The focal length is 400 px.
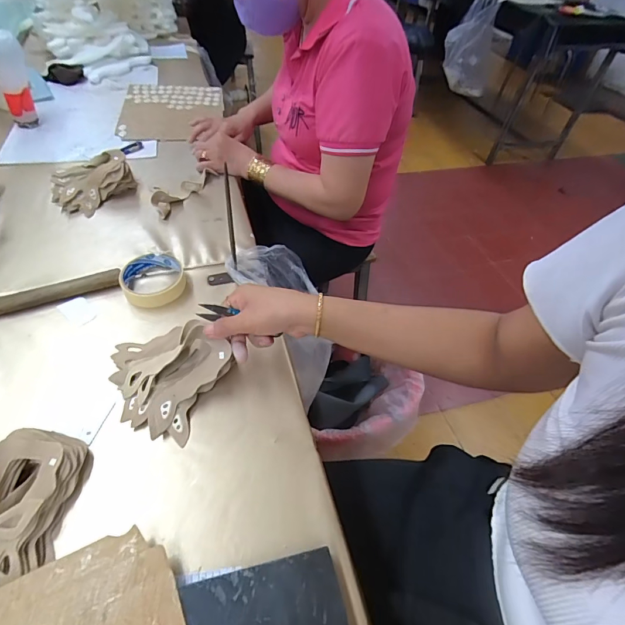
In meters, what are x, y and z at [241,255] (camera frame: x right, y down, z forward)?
(-0.106, -0.085, 0.571)

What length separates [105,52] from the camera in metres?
1.06

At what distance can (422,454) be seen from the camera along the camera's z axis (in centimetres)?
117.3

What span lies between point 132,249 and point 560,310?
0.56 m

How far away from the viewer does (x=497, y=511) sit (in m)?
0.37

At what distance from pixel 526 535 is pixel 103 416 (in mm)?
395

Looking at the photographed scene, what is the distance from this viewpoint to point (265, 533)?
0.37 metres

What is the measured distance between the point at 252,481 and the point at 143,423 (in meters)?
0.13

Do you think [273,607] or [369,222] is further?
[369,222]

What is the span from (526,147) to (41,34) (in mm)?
2311

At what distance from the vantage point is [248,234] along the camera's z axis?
631mm

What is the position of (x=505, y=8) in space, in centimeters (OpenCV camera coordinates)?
(98.1, -155.9, 202.7)

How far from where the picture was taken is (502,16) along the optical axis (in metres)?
2.13

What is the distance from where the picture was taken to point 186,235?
618 millimetres

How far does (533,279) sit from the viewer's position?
0.990ft

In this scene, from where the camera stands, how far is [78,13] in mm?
989

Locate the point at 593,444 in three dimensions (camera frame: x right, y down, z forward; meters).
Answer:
(0.143, 0.067, 0.214)

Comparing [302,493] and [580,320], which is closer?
[580,320]

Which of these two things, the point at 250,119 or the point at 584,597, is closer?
the point at 584,597

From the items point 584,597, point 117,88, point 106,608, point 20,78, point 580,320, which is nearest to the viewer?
point 584,597

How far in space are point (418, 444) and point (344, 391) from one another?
36.3 centimetres

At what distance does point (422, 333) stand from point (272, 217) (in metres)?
0.50

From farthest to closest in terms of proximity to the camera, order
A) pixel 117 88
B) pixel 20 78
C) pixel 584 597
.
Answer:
pixel 117 88 → pixel 20 78 → pixel 584 597
